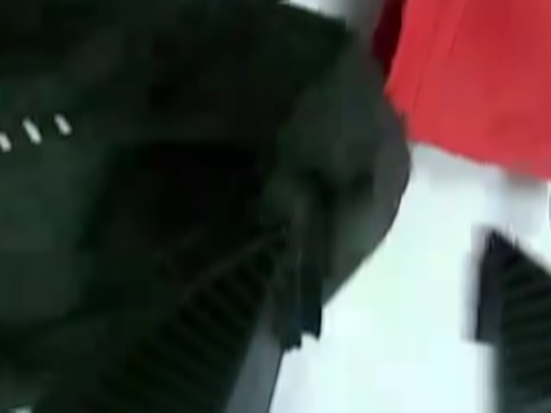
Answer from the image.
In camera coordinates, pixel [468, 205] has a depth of 9.5 inches.
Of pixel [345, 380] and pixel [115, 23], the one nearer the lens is pixel [115, 23].
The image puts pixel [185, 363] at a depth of 4.1 inches.
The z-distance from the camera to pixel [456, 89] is 8.3 inches.
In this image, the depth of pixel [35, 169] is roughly 8.8 inches.
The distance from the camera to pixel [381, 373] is 10.1 inches.
